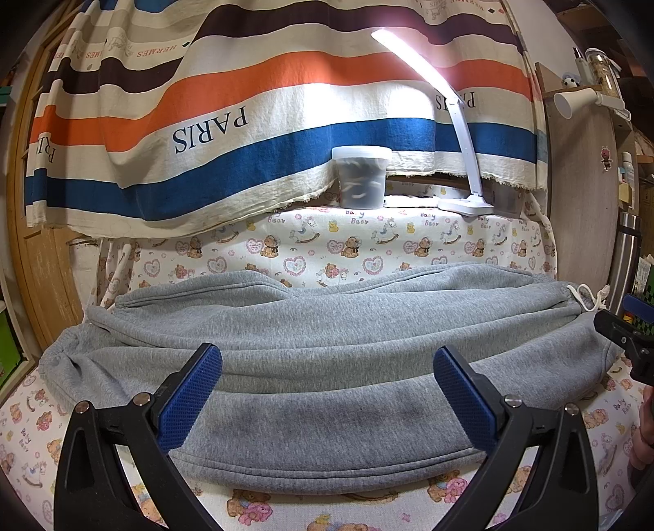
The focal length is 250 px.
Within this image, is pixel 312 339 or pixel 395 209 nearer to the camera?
pixel 312 339

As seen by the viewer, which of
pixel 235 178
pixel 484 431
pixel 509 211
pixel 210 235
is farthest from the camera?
pixel 509 211

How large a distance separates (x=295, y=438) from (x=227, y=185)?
1.071 ft

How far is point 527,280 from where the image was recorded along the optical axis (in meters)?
0.362

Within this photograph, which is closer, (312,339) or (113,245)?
(312,339)

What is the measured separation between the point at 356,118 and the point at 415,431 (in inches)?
19.07

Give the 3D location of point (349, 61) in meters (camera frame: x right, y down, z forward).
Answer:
(0.044, -0.396, 0.345)

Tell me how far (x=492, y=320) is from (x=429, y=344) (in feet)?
0.346

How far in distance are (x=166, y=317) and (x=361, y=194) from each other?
14.65 inches

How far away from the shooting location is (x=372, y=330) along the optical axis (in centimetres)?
25.1

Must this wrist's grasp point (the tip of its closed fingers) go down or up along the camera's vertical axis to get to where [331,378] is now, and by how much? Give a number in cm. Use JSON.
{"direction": "down", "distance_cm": 5.7}

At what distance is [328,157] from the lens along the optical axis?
0.394 m

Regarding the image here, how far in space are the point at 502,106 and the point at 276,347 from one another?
53.8 cm

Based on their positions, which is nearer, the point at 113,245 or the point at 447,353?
the point at 447,353

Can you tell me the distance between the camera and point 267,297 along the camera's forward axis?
1.155 feet

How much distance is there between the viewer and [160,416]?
0.188 feet

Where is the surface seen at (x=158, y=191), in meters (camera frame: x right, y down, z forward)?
(-0.248, -0.120, 0.298)

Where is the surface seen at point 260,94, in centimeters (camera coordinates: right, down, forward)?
(-9.7, -26.2, 29.3)

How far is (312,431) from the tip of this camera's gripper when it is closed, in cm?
8.3

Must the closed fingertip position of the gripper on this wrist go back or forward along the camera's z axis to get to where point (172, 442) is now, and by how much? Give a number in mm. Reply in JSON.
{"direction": "back", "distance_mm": 72}

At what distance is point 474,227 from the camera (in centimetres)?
41.7

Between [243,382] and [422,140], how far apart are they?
0.459 meters

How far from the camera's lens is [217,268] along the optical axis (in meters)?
0.384

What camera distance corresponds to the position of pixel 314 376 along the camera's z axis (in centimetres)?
20.2

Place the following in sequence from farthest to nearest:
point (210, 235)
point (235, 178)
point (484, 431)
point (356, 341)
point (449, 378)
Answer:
point (210, 235), point (235, 178), point (356, 341), point (449, 378), point (484, 431)

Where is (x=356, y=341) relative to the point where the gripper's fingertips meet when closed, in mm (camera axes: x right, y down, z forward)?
(30, 34, 110)

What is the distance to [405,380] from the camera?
0.182 meters
